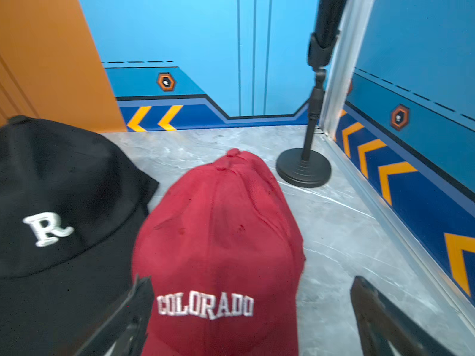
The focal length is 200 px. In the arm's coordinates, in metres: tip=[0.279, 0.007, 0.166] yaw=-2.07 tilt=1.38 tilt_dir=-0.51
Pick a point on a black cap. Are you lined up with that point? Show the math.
Black cap: pixel (50, 185)
Spot straight below the gripper: (250, 350)
Error right in the image ≈ -0.205 m
Error up in the image ≈ 0.109 m
Image right, in the arm's axes = (cos(yaw), sin(yaw)) = (cos(-2.07), sin(-2.07)) = (-0.479, -0.878)
Image up, in the arm's axes = (-sin(yaw), cos(yaw)) = (0.878, -0.479)
Move = error right × image right + error up × image up = -0.205 × (-0.479, -0.878) + 0.109 × (0.878, -0.479) = (0.194, 0.128) m
New position = tip + move = (0.279, 0.007) + (0.194, 0.128) = (0.473, 0.135) m
Length of the move = √(0.194² + 0.128²) = 0.232 m
Lined up (within 0.02 m)? 0.232 ≥ 0.02, so no
